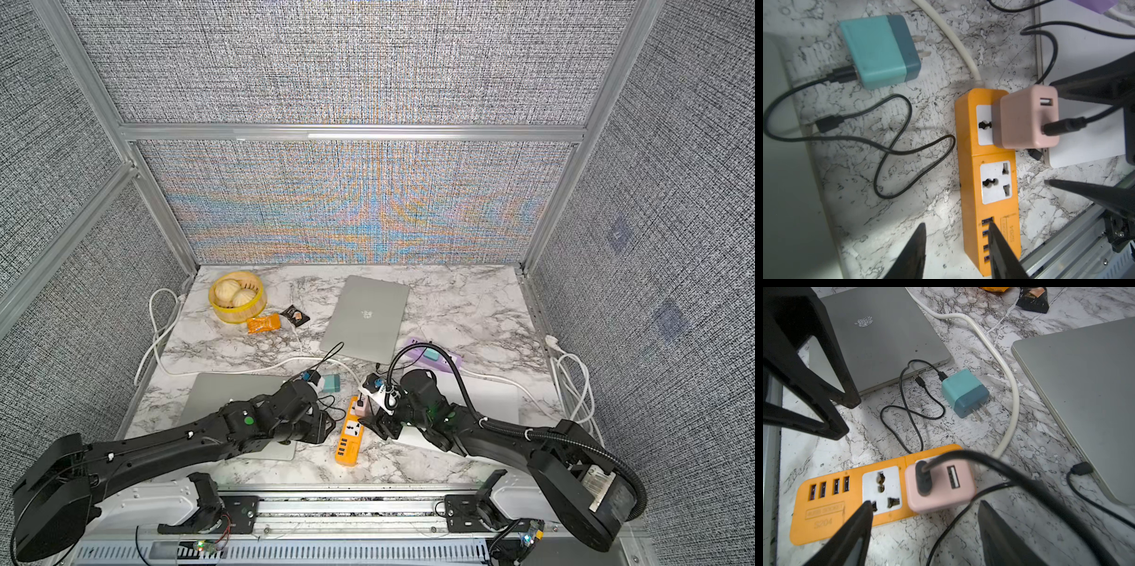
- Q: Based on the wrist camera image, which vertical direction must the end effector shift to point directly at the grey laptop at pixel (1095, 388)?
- up
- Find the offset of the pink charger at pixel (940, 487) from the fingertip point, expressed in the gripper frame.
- right: 0.8 centimetres, up: 1.4 centimetres and forward: 0.4 centimetres
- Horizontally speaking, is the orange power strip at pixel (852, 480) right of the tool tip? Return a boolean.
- false
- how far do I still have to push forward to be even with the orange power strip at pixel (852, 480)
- 4.4 centimetres
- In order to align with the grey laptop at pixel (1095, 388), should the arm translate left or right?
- right
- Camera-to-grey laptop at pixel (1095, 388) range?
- 19.1 centimetres
